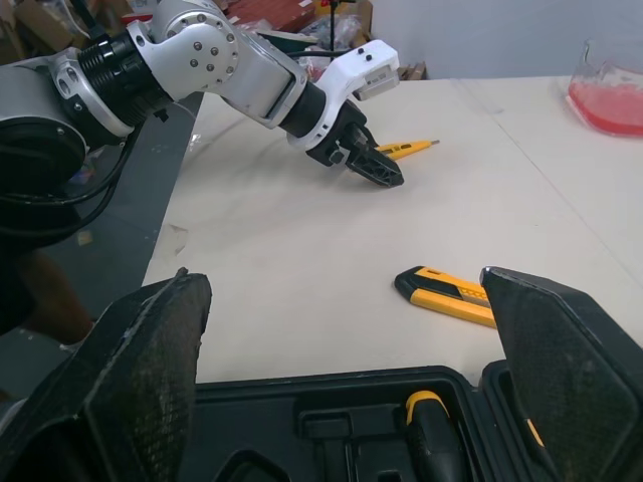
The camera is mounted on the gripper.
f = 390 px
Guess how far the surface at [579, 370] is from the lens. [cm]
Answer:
Close to 6 cm.
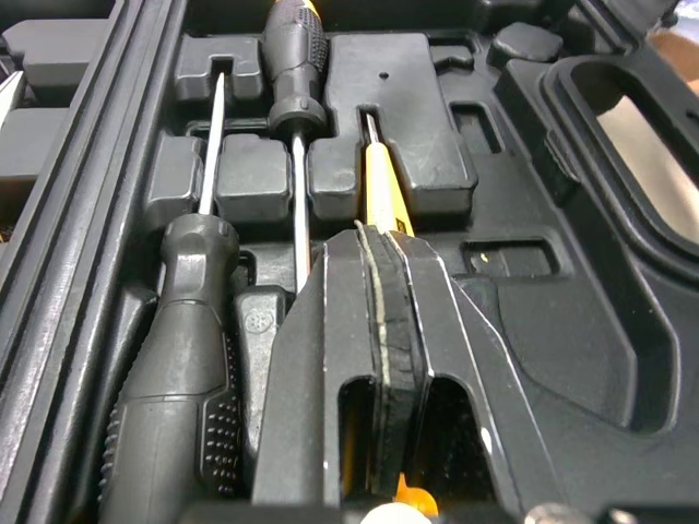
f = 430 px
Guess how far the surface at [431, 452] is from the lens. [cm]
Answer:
Close to 6 cm.
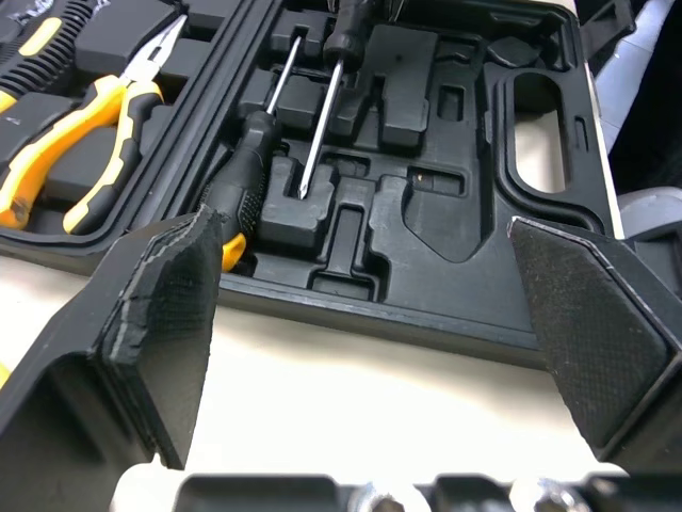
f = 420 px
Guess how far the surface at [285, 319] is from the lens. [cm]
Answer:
Close to 18 cm.
